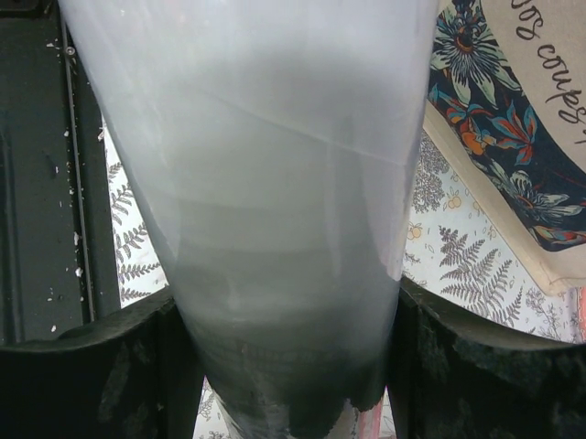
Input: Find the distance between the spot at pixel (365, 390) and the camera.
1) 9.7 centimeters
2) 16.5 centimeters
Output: 1
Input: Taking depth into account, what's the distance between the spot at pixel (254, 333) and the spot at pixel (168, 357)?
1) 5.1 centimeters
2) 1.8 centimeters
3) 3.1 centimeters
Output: 3
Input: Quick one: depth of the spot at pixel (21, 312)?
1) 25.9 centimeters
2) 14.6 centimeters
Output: 1
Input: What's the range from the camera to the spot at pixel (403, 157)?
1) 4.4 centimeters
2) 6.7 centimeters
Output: 2
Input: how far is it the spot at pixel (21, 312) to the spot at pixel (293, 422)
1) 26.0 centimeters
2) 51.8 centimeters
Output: 1
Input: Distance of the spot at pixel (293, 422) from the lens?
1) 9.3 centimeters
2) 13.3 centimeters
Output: 1
